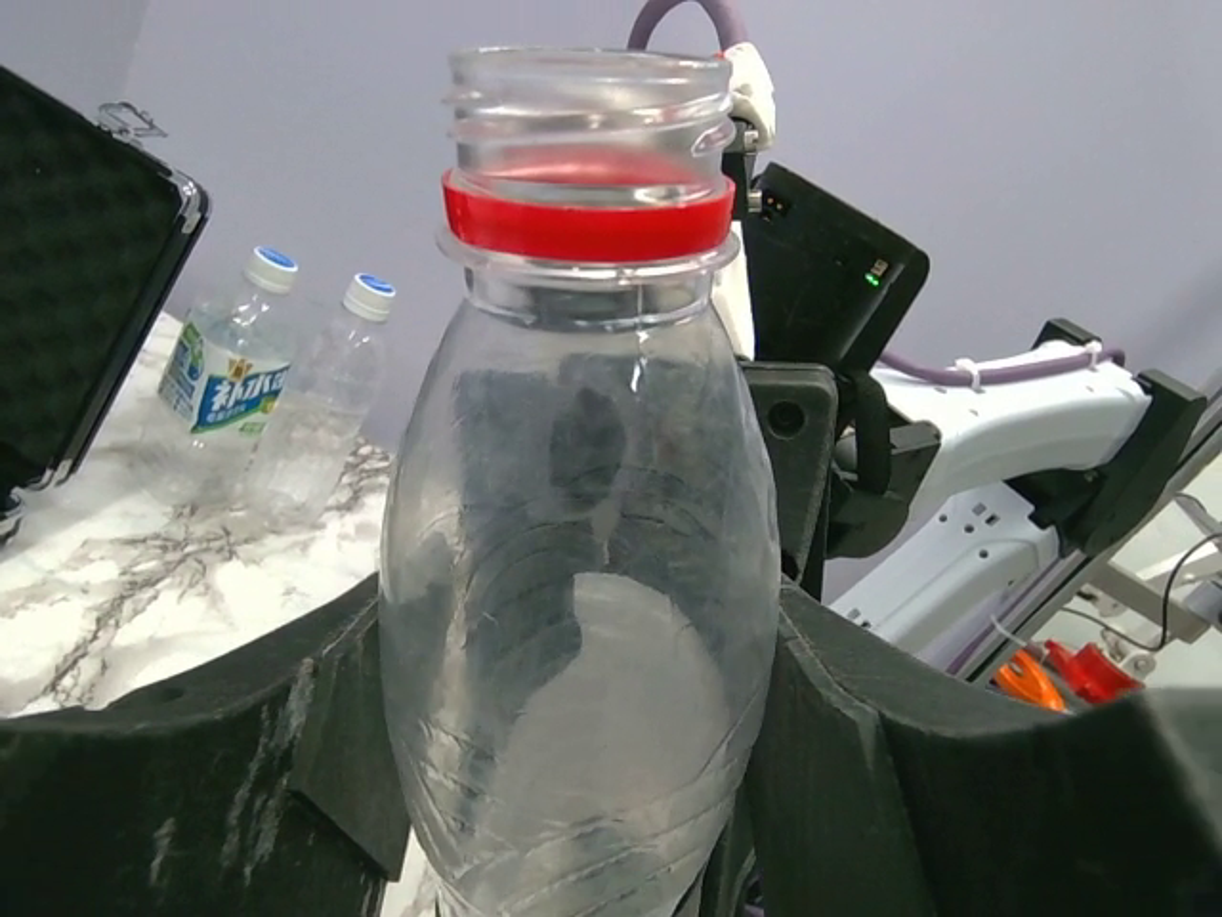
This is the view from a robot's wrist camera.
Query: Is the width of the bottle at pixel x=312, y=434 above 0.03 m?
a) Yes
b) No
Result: a
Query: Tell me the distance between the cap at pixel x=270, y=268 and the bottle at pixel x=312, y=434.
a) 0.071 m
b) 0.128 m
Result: b
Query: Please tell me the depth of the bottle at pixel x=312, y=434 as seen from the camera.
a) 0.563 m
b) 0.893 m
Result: a
